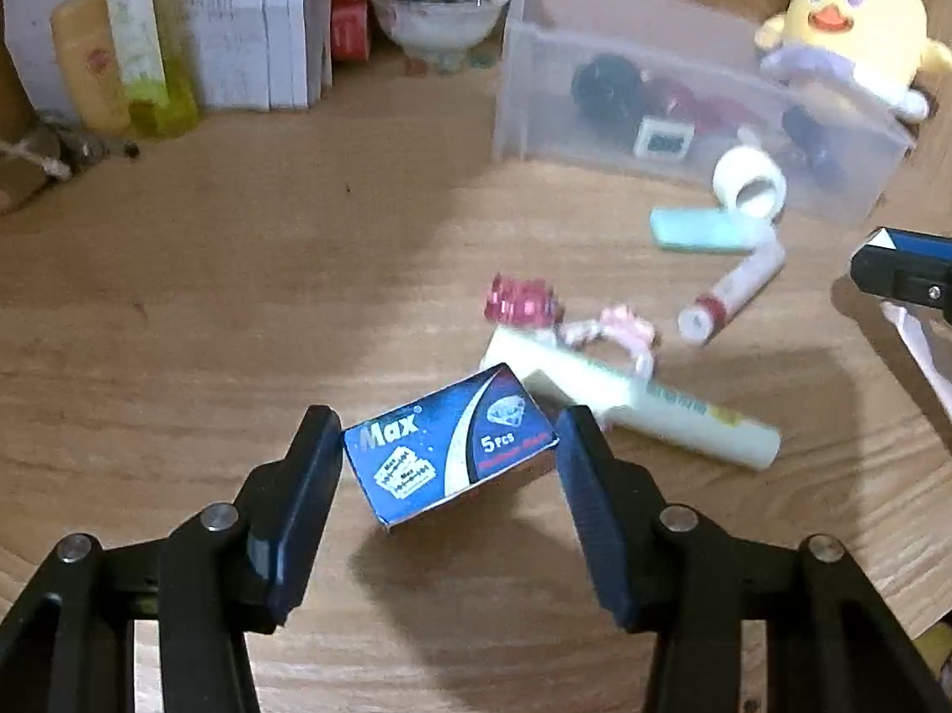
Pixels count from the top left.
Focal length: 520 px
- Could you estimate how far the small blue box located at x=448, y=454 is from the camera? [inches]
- 4.5 inches
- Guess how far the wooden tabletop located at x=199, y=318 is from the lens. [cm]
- 18.7 centimeters
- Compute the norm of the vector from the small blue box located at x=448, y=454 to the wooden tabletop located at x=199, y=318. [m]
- 0.126 meters
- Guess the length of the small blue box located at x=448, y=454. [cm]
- 4.6 centimeters
